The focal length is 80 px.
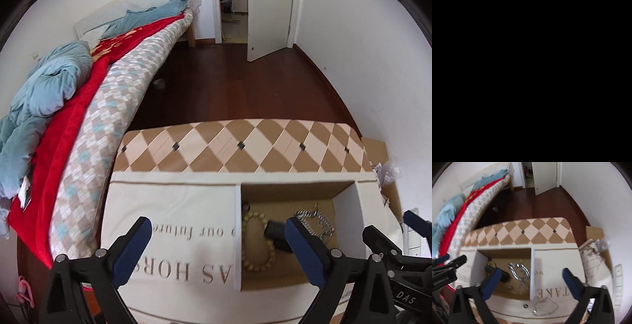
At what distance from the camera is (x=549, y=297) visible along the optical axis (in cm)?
18.2

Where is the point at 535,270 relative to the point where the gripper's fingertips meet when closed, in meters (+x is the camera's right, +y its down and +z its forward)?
(0.011, 0.035, 0.097)

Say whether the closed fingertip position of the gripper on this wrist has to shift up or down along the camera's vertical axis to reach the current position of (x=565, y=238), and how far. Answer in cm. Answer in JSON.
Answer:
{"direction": "up", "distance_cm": 6.6}

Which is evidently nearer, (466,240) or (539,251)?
(539,251)

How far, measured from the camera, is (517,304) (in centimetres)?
18.0

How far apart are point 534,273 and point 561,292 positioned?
0.101 metres

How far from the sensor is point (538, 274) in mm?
218

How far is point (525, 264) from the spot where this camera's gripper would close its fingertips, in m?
0.111

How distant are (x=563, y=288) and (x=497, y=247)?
27.1cm

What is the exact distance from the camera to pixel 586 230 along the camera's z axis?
0.521 meters

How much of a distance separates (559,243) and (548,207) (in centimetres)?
99.3

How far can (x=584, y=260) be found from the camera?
0.471m

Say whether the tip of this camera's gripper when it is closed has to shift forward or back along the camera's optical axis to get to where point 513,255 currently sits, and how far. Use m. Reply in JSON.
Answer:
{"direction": "forward", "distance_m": 0.098}

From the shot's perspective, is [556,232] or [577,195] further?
[577,195]

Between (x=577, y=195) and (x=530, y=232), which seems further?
(x=577, y=195)

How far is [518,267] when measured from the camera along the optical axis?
233 millimetres

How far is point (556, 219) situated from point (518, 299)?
0.323 metres

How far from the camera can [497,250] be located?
0.653ft

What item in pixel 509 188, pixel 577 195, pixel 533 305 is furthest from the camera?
pixel 509 188

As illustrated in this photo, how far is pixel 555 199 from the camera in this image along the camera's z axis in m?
1.162

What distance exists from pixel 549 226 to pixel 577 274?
20.5cm

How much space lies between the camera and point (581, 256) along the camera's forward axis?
51.0 centimetres

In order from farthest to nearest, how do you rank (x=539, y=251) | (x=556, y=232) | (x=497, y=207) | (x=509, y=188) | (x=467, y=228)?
(x=509, y=188) → (x=497, y=207) → (x=467, y=228) → (x=556, y=232) → (x=539, y=251)

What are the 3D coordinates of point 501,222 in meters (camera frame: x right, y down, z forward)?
(-0.425, -0.344, 0.996)

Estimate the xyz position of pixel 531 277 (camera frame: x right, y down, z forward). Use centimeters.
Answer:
(-0.1, 6.3, 15.0)

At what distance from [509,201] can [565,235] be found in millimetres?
1430

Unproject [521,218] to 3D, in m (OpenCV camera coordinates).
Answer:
(-0.131, -0.379, 0.979)
